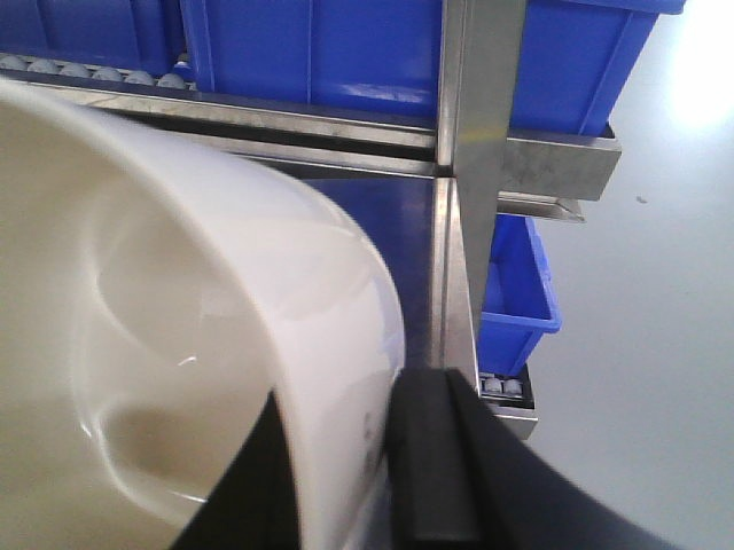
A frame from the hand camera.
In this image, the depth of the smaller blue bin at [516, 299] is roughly 107.6 cm.
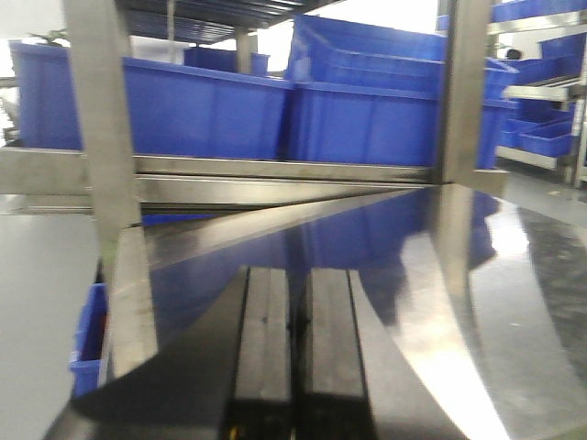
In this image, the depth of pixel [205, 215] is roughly 73.0 cm.
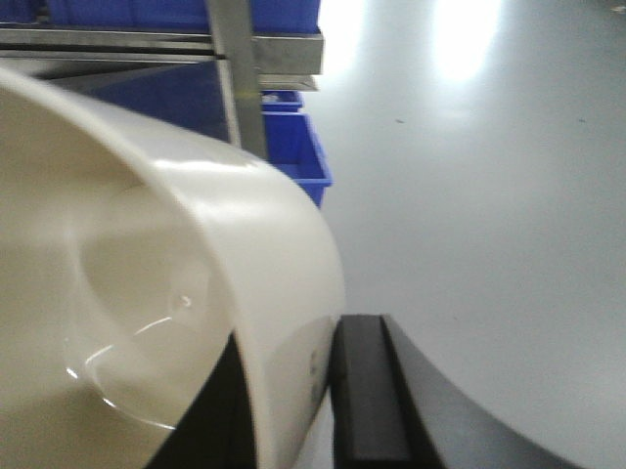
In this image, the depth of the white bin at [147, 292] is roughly 17.6 cm.
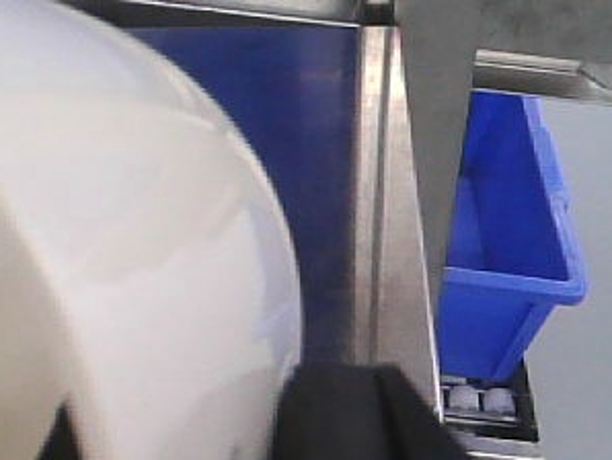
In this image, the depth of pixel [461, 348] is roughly 99.5 cm.
